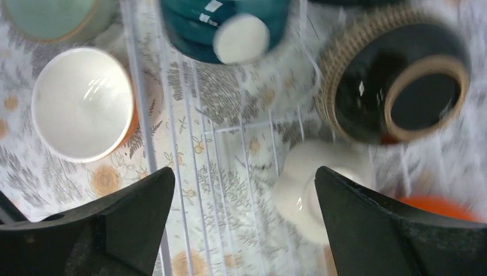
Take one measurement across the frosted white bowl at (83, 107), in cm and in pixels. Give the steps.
True span ≈ 11.7 cm
Opposite edges: (73, 48), (91, 161)
Span in the image = sqrt((91 - 73)^2 + (161 - 48)^2) = 114 px
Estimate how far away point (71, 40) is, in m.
0.26
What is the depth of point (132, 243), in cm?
9.5
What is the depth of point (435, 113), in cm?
16.0
